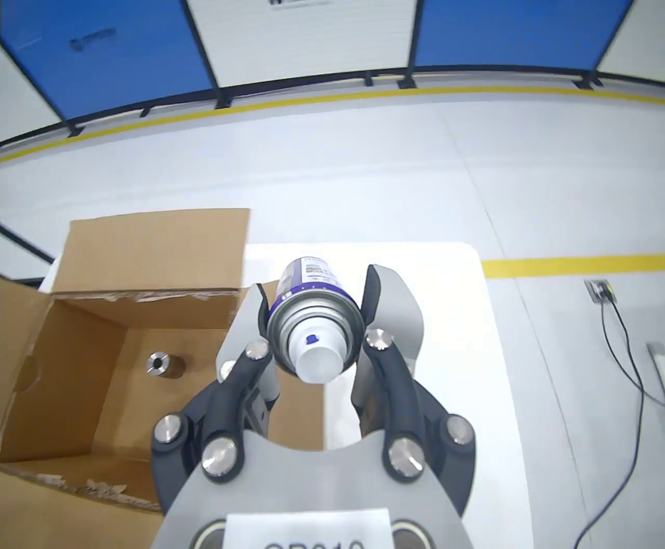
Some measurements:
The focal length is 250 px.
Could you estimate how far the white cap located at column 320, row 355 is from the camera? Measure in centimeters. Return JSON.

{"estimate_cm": 8.8}

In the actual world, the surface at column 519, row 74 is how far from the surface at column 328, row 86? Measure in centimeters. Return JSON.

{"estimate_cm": 152.9}

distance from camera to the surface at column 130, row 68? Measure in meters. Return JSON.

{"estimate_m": 1.758}

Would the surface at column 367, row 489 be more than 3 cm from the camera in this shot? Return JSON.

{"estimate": true}

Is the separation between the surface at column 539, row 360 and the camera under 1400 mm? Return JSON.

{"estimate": true}

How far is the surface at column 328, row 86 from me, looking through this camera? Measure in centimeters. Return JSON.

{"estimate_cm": 194.1}

